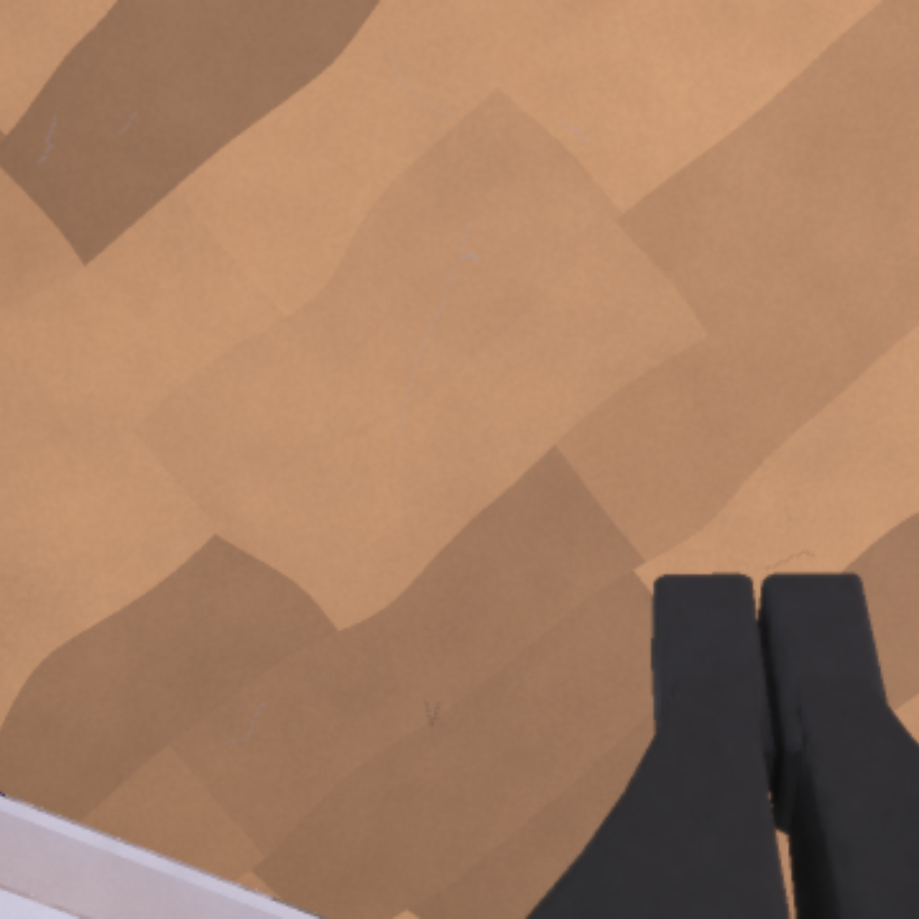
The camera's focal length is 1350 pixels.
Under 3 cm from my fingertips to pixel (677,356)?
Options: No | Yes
No
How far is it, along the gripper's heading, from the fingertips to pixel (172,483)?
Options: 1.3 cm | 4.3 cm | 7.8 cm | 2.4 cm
4.3 cm
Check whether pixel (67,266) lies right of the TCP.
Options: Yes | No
No
